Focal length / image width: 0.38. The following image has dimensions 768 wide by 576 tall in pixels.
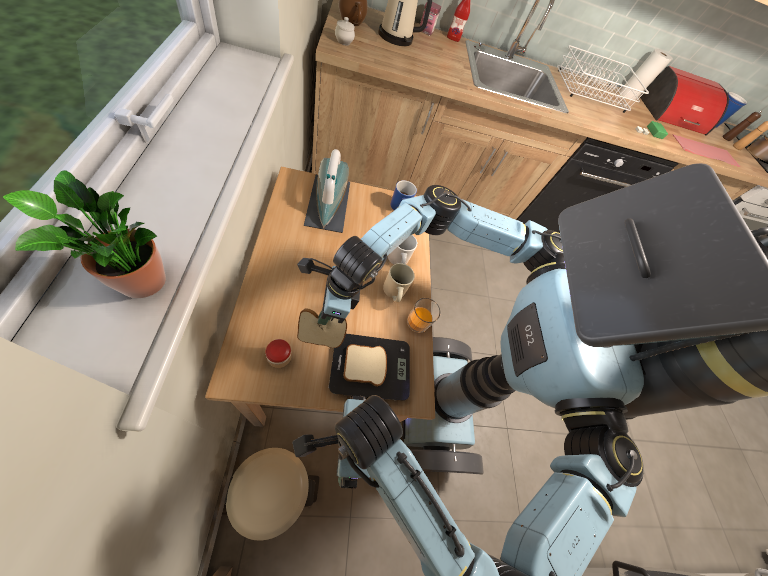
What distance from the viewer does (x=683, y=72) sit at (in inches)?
72.33

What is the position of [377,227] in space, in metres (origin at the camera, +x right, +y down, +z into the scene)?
(-0.013, -0.119, 0.615)

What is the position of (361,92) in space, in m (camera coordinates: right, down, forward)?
(-0.111, -0.963, 1.541)

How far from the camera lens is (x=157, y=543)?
692 millimetres

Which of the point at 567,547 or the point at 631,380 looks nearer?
the point at 567,547

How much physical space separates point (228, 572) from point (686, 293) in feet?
4.985

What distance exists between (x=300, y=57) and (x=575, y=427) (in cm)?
167.5

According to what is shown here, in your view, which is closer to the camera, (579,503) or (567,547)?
(567,547)

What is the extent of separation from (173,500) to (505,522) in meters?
1.389

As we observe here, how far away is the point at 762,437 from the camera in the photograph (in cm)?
202.0

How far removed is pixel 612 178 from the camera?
187.7 centimetres

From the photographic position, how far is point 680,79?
1.784 m

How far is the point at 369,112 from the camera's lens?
5.329 ft

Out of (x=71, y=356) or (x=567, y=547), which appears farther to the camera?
(x=71, y=356)

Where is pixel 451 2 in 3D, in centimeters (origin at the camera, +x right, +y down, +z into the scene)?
(36.2, -153.2, 167.9)

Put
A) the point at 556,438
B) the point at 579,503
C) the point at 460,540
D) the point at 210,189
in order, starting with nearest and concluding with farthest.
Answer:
1. the point at 460,540
2. the point at 579,503
3. the point at 210,189
4. the point at 556,438

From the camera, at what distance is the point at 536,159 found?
1.805m

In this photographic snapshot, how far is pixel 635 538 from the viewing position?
153.5cm

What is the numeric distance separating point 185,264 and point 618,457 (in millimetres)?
867

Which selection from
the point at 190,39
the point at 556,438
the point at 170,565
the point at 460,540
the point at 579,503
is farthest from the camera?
the point at 556,438

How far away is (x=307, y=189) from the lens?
1.160m

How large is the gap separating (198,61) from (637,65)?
238.9cm

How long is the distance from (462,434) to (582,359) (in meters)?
0.769
